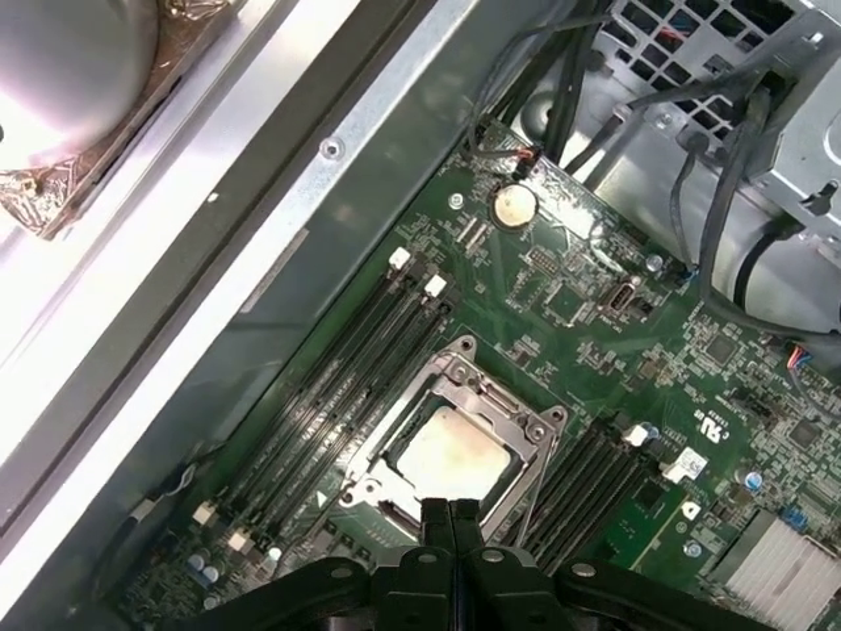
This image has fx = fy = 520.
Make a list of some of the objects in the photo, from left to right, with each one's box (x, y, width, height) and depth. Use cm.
- round metallic object: [0, 0, 159, 171]; 24.1 cm
- green motherboard: [114, 152, 727, 474]; 25.2 cm
- black RAM slot: [243, 292, 177, 215]; 25.1 cm
- black RAM slot: [260, 296, 162, 214]; 25.1 cm
- black RAM slot: [273, 312, 172, 218]; 24.9 cm
- round metallic object: [319, 137, 25, 23]; 10.4 cm
- black cable: [466, 14, 145, 145]; 23.4 cm
- round metallic object: [481, 549, 24, 14]; 11.4 cm
- round metallic object: [490, 184, 49, 46]; 24.7 cm
- black RAM slot: [503, 423, 150, 149]; 24.8 cm
- black cable: [544, 0, 68, 163]; 25.9 cm
- black cable: [565, 68, 192, 107]; 23.6 cm
- round metallic object: [572, 563, 25, 15]; 10.8 cm
- round metallic object: [645, 254, 20, 19]; 25.2 cm
- black cable: [669, 133, 41, 138]; 26.5 cm
- round metallic object: [683, 540, 20, 19]; 25.1 cm
- black cable: [699, 88, 142, 254]; 18.4 cm

